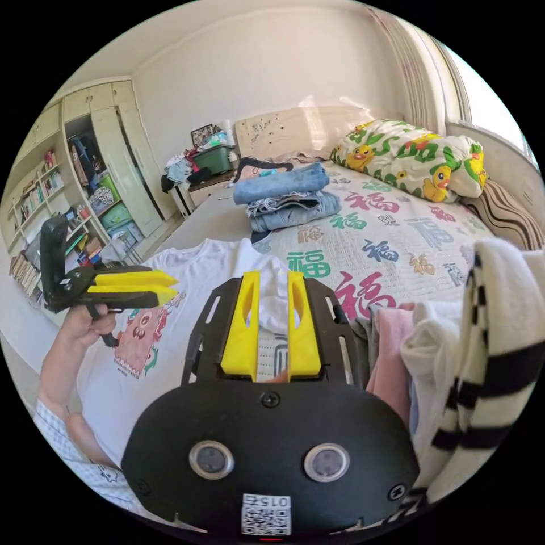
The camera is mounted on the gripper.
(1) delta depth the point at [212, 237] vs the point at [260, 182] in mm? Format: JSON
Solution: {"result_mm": 109}
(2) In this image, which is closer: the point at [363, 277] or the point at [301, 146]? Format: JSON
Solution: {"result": "point at [363, 277]"}
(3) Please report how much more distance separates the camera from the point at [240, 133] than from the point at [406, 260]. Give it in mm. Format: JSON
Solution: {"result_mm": 1233}
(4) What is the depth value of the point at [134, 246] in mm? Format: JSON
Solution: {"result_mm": 1920}
